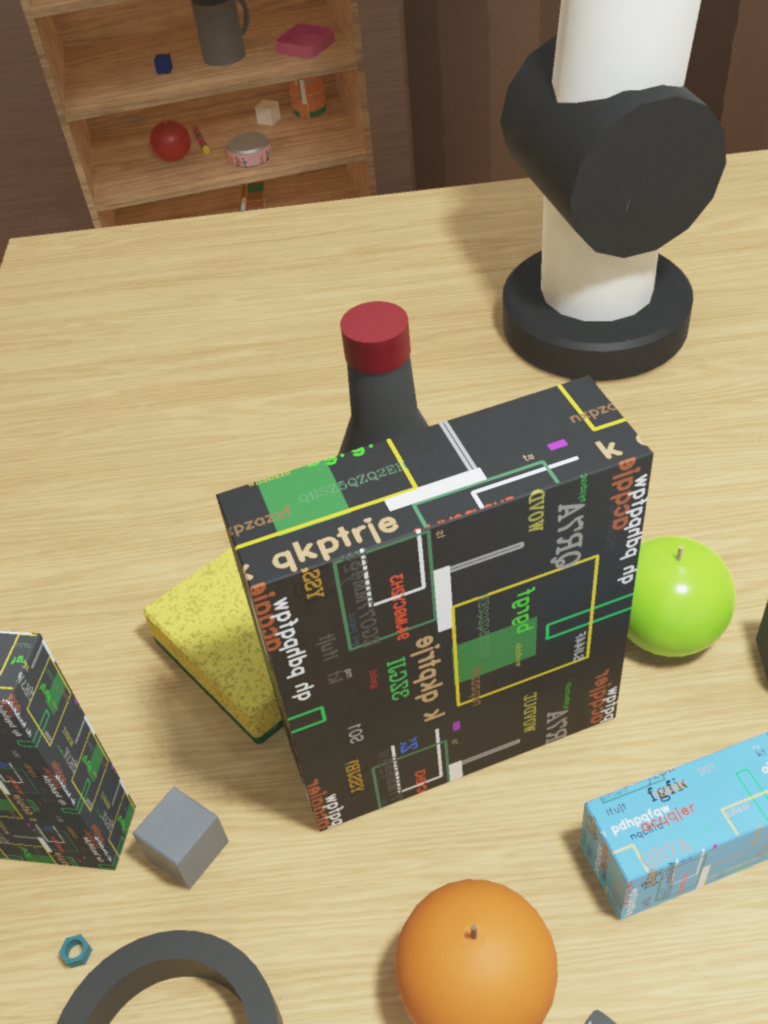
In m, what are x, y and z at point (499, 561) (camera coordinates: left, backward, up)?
(-0.049, -0.433, -0.021)

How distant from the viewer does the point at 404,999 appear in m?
0.44

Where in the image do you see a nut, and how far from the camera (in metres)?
(81, 956), 0.496 metres

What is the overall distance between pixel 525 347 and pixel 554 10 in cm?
112.0

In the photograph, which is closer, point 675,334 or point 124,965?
point 124,965

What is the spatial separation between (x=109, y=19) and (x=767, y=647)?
1942 mm

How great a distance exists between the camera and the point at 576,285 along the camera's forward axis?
0.74 metres

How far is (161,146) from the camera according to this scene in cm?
201.2

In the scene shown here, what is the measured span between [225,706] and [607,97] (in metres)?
0.43

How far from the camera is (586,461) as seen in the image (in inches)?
16.51

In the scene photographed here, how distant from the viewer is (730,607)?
0.56m

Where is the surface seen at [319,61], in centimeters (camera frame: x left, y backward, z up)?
(11.9, -189.8, 83.1)

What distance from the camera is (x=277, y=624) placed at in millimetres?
409

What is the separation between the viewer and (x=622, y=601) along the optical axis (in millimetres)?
488

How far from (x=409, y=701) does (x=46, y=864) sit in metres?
0.22

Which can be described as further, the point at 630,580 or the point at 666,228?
the point at 666,228

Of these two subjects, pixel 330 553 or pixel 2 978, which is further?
pixel 2 978

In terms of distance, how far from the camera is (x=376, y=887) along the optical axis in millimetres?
514
